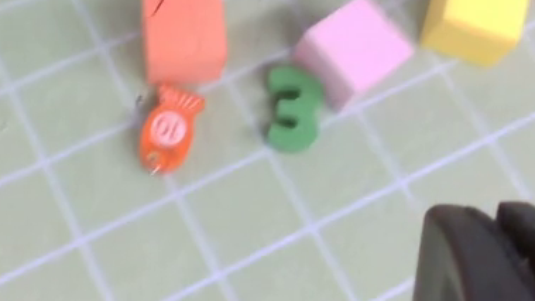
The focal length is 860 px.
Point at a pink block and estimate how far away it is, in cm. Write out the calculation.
Pixel: (352, 48)
Edges: (317, 77), (388, 20)
Apparent size = √((388 - 317)² + (77 - 20)²) = 91 px
Actual size ≈ 4.0 cm
Distance = focal length × actual size / apparent size = 860 × 4.0 / 91 = 37.8 cm
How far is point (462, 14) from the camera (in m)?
0.390
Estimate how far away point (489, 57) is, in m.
0.407
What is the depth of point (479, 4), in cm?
39.2
